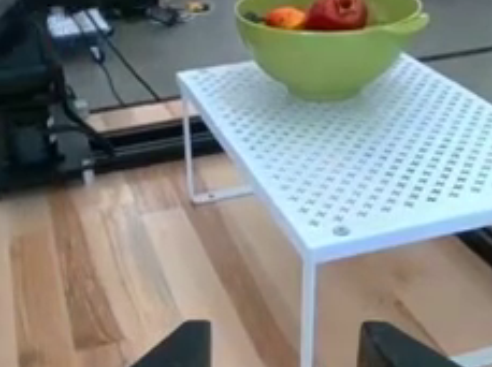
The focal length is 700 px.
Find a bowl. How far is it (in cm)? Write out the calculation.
Pixel: (327, 65)
Opposite edges: (242, 35), (405, 46)
Apparent size = √((405 - 242)² + (46 - 35)²) = 163 px
Actual size ≈ 12.5 cm
Distance from the camera = focal length × actual size / apparent size = 700 × 12.5 / 163 = 53.7 cm
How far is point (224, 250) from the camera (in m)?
0.65
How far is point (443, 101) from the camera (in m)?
0.57
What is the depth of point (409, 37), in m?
0.52
